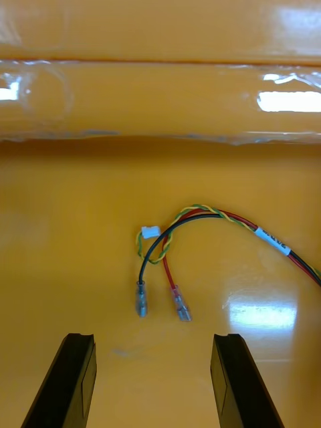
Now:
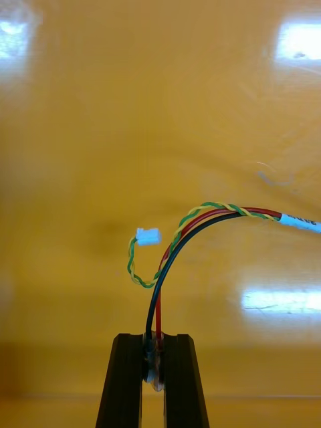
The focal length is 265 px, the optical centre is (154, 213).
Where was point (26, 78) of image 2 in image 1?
out of view
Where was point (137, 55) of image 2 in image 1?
[15, 282]
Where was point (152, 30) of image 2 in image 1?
[23, 269]
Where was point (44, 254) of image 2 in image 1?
out of view
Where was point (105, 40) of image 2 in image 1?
out of view
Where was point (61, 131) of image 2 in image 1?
out of view
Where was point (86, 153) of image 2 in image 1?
out of view
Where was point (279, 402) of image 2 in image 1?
out of view
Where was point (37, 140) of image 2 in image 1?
out of view
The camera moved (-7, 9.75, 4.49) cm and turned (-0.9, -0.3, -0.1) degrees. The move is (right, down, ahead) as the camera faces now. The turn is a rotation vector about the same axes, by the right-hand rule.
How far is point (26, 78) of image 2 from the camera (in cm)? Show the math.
In image 1: out of view, so can't triangulate
Depth by eye ≈ 10.4 cm
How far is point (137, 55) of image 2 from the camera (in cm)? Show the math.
In image 1: (15, 282)
Lens distortion: small
With the camera's turn undone = (15, 282) rotated by (0.9, 0.3, 0.1) degrees = (17, 277)
Disparity in y = 277 − 55 = 222 px
Pixels from centre = 277 − 213 = 64 px
Depth = (focal length × move down − pixels from centre × move ahead) / disparity = (265 × 9.75 − 64 × 4.49) / 222 = (2583.75 − 287.36) / 222 = 2296.39 / 222 = 10.3 cm
